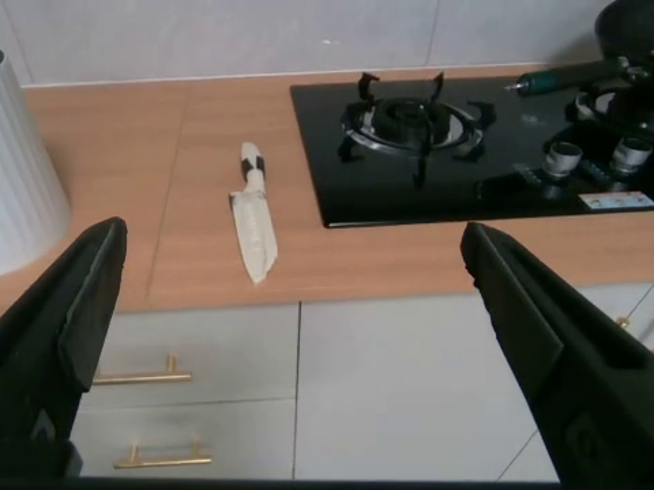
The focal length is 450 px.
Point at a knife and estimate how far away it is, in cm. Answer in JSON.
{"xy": [255, 223], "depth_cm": 51.2}
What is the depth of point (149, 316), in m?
0.465
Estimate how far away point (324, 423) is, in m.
0.700
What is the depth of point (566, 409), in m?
0.083
